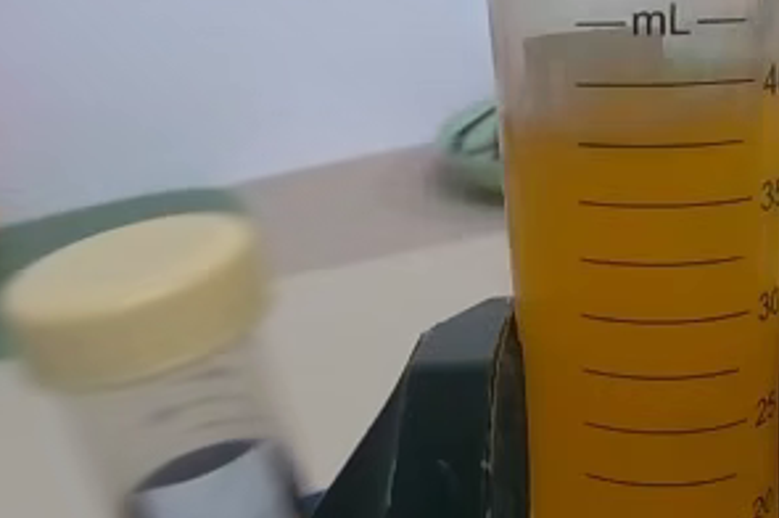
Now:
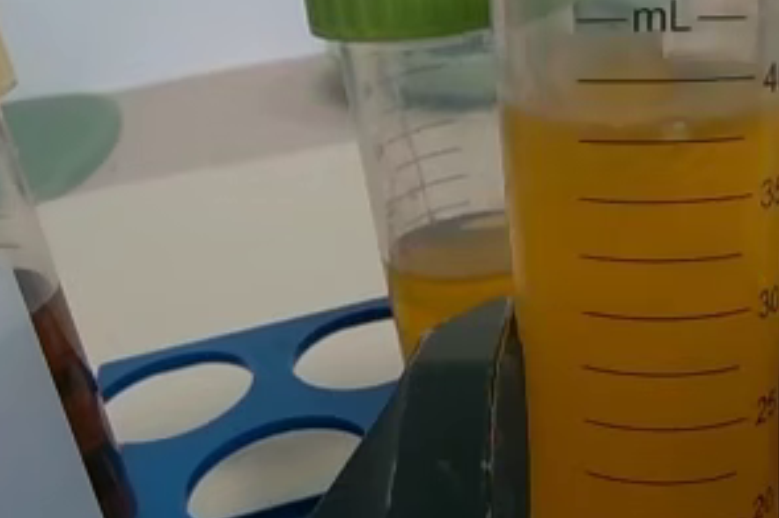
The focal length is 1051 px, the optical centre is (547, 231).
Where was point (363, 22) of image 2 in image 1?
hidden
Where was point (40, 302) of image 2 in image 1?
[284, 478]
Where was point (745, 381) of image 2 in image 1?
moved
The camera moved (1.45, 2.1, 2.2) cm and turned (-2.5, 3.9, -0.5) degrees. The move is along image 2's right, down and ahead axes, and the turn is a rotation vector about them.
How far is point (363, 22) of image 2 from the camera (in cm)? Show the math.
Same point in image 1: hidden, so can't triangulate
Estimated depth ≈ 12.7 cm
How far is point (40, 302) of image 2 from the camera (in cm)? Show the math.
Same point in image 1: (284, 478)
Lens distortion: small
Corrected for the turn = (284, 478) rotated by (2.5, -3.9, 0.5) degrees = (207, 432)
Shift in x = 207 − 40 = 167 px
Pixels from centre = 207 − 547 = -340 px
Depth = (focal length × move right − pixels from centre × move ahead) ÷ shift = (1051 × 1.45 − (-340) × 2.2) ÷ 167 = (1523.95 − (-748)) ÷ 167 = 2271.95 ÷ 167 = 13.6 cm
